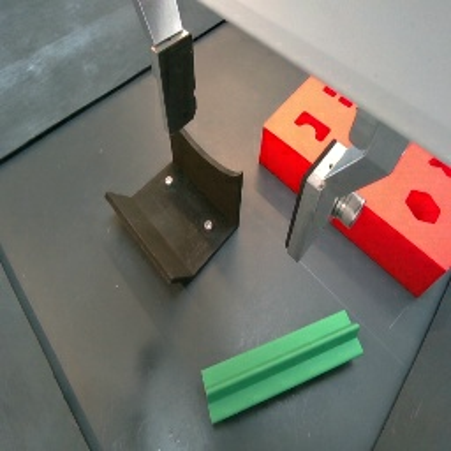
Tell me the actual length of the bright green star-section peg. No need to be exact.
Answer: approximately 149 mm
